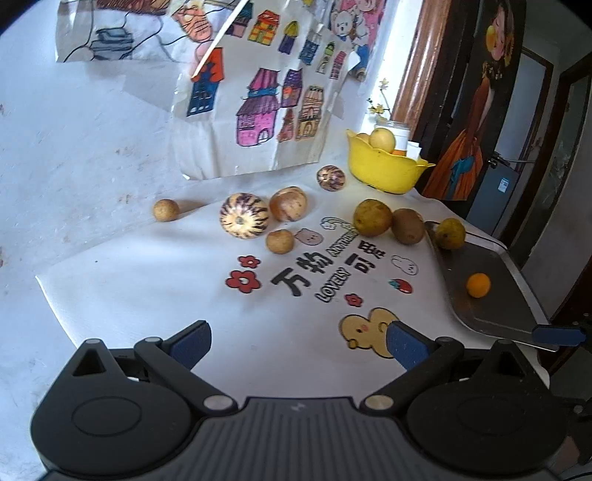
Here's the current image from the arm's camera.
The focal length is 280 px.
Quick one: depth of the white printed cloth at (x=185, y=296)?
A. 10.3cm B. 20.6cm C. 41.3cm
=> B. 20.6cm
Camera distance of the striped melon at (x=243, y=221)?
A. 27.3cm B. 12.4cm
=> A. 27.3cm
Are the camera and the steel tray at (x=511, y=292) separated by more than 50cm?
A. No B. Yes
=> A. No
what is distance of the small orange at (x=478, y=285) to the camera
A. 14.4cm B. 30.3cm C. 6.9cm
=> B. 30.3cm
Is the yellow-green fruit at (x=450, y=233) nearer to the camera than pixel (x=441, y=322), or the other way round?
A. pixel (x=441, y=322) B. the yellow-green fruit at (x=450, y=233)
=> A. pixel (x=441, y=322)
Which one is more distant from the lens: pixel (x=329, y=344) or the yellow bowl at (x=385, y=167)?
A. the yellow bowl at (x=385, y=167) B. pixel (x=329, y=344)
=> A. the yellow bowl at (x=385, y=167)
